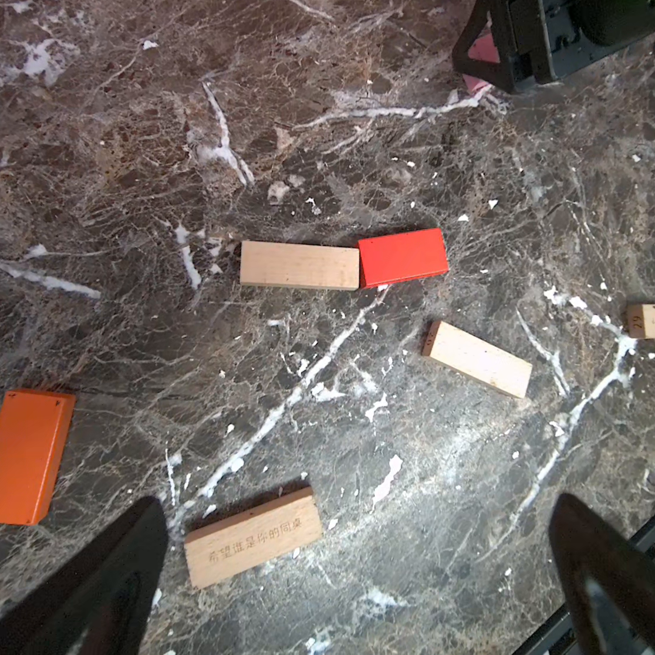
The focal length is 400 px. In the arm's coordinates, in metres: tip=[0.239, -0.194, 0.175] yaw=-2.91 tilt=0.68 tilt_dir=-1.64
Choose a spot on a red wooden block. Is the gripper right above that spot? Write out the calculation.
Red wooden block: pixel (403, 258)
Spot straight below the gripper: (294, 423)
Error right in the image: about 0.069 m
Error up in the image: about 0.101 m
Image right, in the arm's axes = (cos(yaw), sin(yaw)) = (cos(-2.91), sin(-2.91)) = (-0.973, -0.230)
Image up, in the arm's axes = (-sin(yaw), cos(yaw)) = (0.230, -0.973)
Move = error right * image right + error up * image up = 0.069 * (-0.973, -0.230) + 0.101 * (0.230, -0.973) = (-0.044, -0.114) m
Goal = tip + move = (0.239, -0.194) + (-0.044, -0.114) = (0.195, -0.308) m
Distance to move = sqrt((-0.044)^2 + (-0.114)^2) = 0.122 m
Lined up (within 0.02 m)? 0.122 >= 0.02, so no
